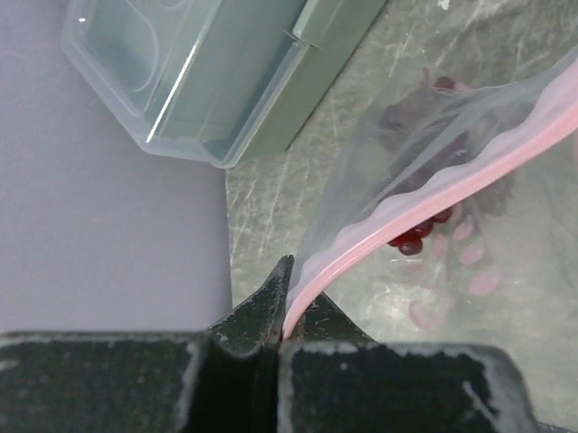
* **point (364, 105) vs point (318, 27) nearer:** Point (318, 27)
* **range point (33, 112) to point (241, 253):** 12.3 in
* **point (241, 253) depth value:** 23.6 in
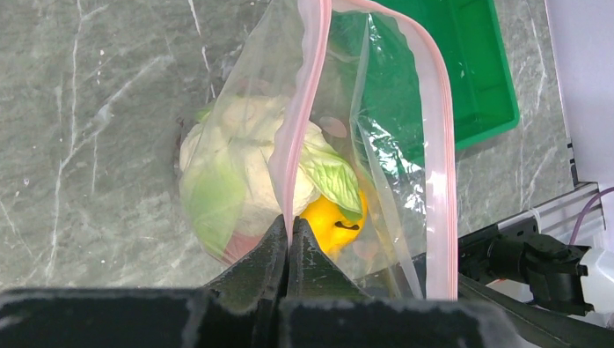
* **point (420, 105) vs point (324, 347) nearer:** Point (324, 347)
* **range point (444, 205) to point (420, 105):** 2.0 in
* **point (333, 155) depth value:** 10.9 in
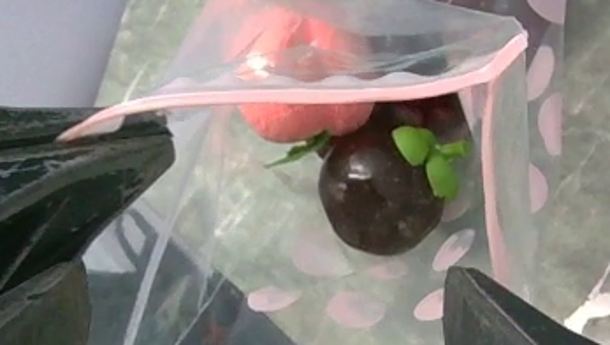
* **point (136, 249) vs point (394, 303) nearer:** Point (394, 303)
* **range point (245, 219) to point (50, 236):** 14.6 in
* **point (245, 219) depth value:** 21.0 in
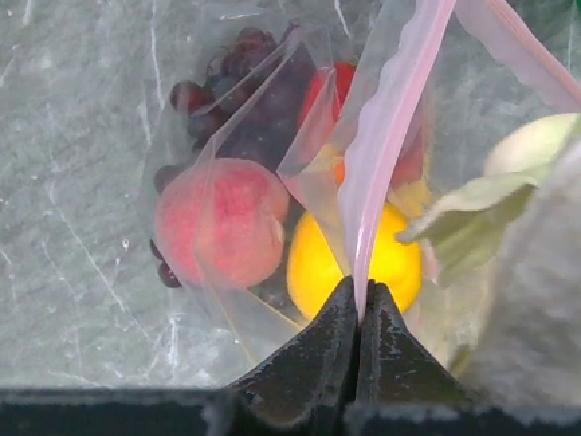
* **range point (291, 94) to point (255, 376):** 12.5 in
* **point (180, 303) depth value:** 16.8 in
